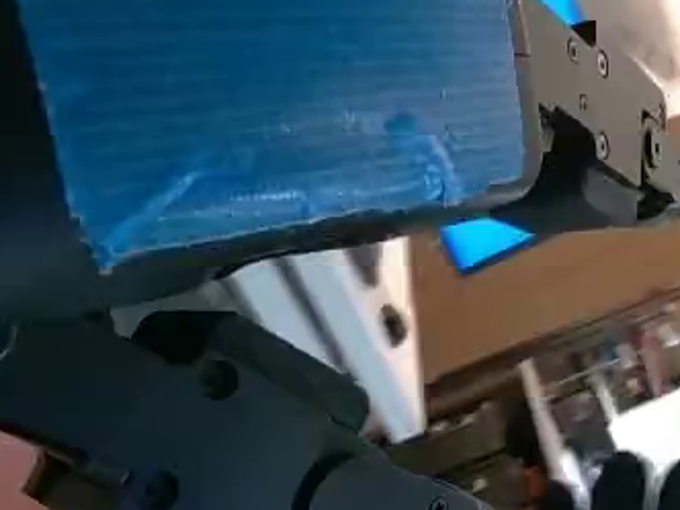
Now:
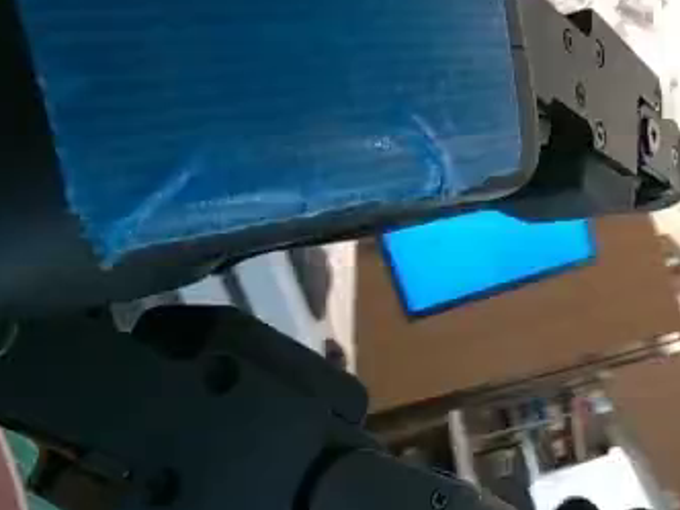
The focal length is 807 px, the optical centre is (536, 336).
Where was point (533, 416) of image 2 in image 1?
[605, 357]
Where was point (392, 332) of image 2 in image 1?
[450, 291]
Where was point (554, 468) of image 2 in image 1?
[631, 405]
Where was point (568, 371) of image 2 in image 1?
[634, 309]
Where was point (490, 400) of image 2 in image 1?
[560, 346]
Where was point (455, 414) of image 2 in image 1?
[527, 364]
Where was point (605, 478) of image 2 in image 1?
out of view
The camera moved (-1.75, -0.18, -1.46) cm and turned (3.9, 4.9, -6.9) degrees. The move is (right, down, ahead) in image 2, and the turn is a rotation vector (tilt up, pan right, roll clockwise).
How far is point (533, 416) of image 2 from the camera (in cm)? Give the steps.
Match in image 1: (605, 357)
Lens distortion: small
Corrected for the turn = (605, 357) rotated by (-3.9, -4.9, 6.9) degrees = (530, 416)
Shift in x = 530 - 533 = -3 px, too small to triangulate
Depth by eye: about 393.7 cm
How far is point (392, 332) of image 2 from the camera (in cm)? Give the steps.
Match in image 1: (450, 291)
Lens distortion: small
Corrected for the turn = (450, 291) rotated by (-3.9, -4.9, 6.9) degrees = (383, 331)
Shift in x = 383 - 392 = -9 px, too small to triangulate
Depth by eye: about 394.2 cm
